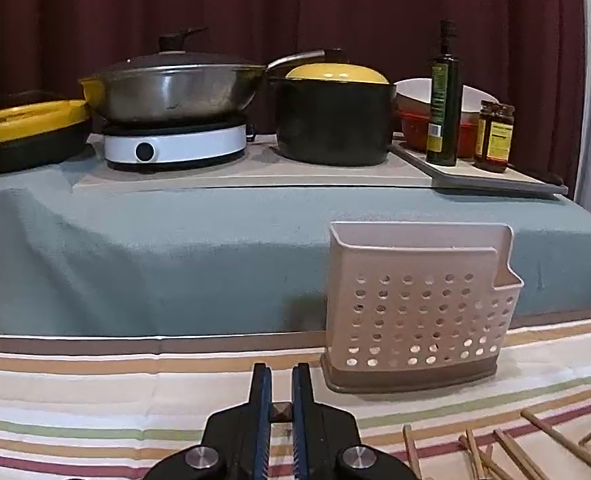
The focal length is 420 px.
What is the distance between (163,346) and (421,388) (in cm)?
27.4

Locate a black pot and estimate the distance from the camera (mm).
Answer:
[332,122], 662 mm

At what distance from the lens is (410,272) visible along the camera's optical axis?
32.5 cm

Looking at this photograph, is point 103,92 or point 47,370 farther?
point 103,92

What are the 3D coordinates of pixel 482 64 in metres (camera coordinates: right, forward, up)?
(0.514, 0.988, 0.492)

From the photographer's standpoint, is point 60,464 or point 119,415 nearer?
point 60,464

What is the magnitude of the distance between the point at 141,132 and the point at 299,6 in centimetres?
57.4

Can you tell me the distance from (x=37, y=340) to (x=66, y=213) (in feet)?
0.617

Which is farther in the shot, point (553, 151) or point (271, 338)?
point (553, 151)

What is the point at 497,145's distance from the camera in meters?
0.681

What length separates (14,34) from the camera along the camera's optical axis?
0.792m

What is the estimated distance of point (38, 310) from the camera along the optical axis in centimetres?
52.9

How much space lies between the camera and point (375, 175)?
666 millimetres

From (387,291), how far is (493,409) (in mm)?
163

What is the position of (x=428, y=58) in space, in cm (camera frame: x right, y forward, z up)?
(35.5, 99.6, 48.9)

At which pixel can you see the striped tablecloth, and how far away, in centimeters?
(80, 446), 28.2 centimeters

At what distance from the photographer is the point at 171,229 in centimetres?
53.8

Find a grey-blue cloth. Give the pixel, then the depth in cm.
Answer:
(181, 244), 53.2 cm

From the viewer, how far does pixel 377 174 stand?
66.6 cm

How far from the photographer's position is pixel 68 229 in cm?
51.2

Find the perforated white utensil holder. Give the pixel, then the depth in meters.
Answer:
(420,311), 0.343 meters

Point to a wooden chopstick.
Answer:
[412, 452]

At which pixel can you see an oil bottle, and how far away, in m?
(443, 95), 0.663 m
